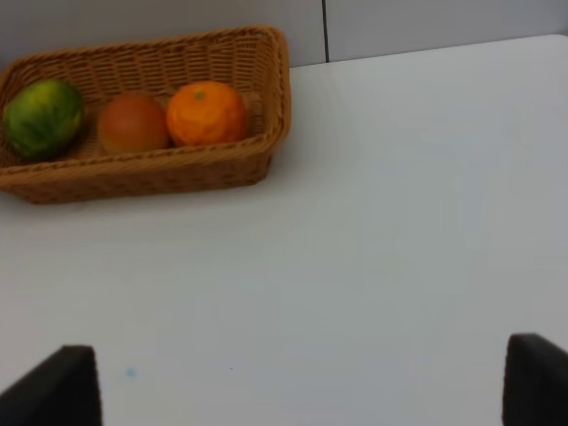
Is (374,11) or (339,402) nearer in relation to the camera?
(339,402)

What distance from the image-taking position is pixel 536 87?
618 mm

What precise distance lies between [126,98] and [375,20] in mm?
285

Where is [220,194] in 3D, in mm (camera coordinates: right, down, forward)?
(-60, -18, 559)

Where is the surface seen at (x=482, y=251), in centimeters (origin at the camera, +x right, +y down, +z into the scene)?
(15.9, 3.1, 47.8)

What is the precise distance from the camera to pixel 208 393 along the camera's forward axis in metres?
0.42

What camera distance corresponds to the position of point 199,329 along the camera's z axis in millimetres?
456

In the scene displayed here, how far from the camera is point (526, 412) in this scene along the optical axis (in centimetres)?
11.7

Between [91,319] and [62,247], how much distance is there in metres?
0.09

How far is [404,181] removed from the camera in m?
0.54

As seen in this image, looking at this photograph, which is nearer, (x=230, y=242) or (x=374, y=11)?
(x=230, y=242)

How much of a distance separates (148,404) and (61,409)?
32.7cm

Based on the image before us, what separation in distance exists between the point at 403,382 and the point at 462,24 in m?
0.43

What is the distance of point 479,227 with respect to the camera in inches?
19.49

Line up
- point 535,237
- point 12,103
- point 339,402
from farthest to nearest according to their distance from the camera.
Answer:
1. point 12,103
2. point 535,237
3. point 339,402

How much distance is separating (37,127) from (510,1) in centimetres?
50.8

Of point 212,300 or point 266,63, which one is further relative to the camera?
point 266,63

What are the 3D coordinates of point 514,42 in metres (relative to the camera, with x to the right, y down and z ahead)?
(0.259, -0.191, 0.678)

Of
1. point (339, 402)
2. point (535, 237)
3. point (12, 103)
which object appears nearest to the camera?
point (339, 402)

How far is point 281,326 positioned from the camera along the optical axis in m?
0.45

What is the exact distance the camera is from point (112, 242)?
531mm

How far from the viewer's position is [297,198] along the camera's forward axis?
1.782 feet

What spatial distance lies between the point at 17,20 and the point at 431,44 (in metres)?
0.46
